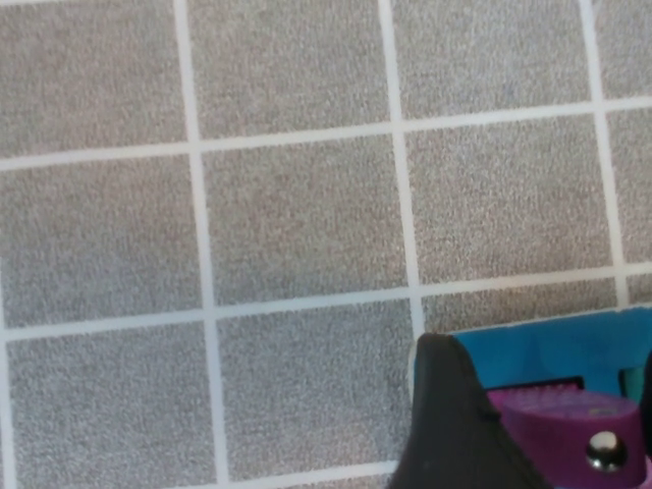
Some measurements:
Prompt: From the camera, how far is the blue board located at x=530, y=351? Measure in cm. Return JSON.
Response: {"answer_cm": 14.2}

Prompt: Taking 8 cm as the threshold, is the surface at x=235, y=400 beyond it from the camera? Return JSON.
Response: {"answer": true}

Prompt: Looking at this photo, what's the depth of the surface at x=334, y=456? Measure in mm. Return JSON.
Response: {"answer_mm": 146}

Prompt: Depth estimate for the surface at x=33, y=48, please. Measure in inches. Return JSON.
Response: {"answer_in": 6.1}

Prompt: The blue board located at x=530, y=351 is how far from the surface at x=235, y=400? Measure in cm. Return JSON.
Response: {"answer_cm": 6.9}

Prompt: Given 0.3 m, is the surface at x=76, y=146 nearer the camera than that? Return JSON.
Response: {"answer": true}

